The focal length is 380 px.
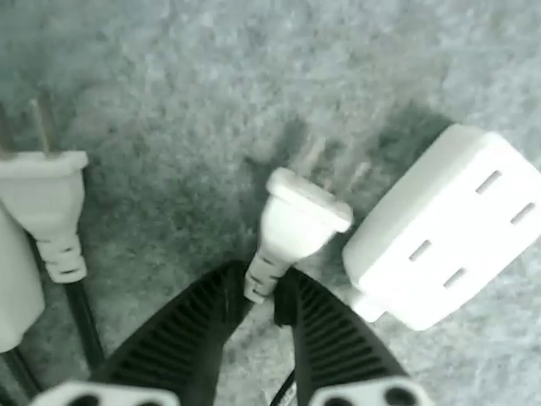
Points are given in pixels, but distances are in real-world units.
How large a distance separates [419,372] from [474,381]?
23mm

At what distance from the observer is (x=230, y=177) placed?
0.129 m

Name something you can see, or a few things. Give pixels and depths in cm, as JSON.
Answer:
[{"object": "plug", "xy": [297, 218], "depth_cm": 11.6}, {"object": "outlet block", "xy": [439, 229], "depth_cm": 11.2}]

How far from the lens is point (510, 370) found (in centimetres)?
15.1

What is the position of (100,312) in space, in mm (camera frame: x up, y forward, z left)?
(-43, 151, 71)

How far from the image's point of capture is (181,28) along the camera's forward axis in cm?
11.4

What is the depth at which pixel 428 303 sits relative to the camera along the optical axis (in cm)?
12.1

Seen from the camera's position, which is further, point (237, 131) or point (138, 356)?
point (237, 131)

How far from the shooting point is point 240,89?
11.9 centimetres

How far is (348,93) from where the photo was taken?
11.8 centimetres

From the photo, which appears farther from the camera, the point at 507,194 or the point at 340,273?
the point at 340,273

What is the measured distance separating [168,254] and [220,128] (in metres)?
0.051

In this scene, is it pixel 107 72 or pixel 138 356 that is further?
pixel 107 72

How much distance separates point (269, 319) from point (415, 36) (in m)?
0.111

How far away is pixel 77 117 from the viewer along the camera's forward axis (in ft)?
0.407

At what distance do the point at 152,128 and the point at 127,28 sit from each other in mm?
30

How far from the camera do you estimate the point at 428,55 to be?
0.114 metres

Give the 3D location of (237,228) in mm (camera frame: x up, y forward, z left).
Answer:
(-9, 136, 15)
